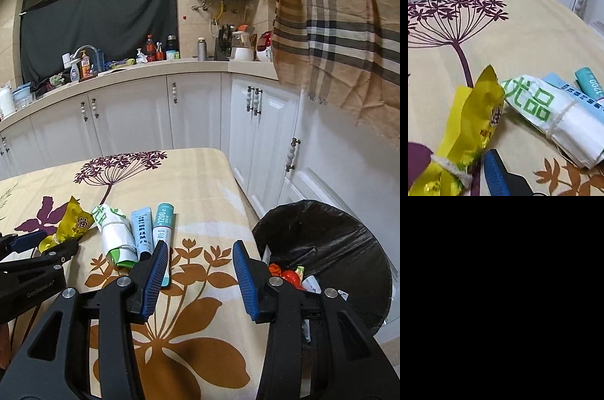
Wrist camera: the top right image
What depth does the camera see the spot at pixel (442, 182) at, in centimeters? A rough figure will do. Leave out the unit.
10
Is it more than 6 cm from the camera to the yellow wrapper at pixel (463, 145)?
yes
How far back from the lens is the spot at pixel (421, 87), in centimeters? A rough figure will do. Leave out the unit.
15
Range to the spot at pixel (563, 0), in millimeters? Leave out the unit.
637
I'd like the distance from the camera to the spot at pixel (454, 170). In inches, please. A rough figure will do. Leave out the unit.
4
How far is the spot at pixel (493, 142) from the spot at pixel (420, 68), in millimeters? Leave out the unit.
83
